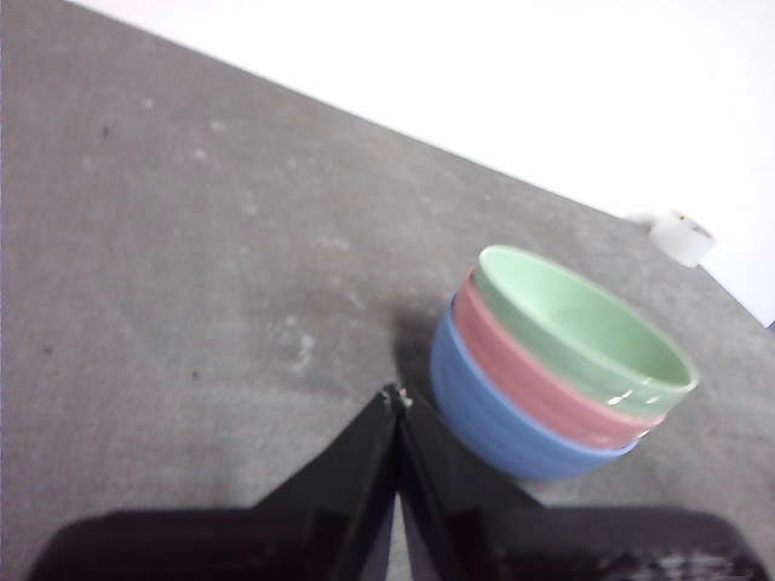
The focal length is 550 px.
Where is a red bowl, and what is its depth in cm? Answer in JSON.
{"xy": [579, 418], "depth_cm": 29.6}
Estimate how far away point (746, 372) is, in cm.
76.0
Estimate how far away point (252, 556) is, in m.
0.052
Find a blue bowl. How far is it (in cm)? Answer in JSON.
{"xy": [482, 416], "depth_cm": 32.2}
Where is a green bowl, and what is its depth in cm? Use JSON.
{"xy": [577, 327], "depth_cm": 42.2}
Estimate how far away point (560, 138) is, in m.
0.933
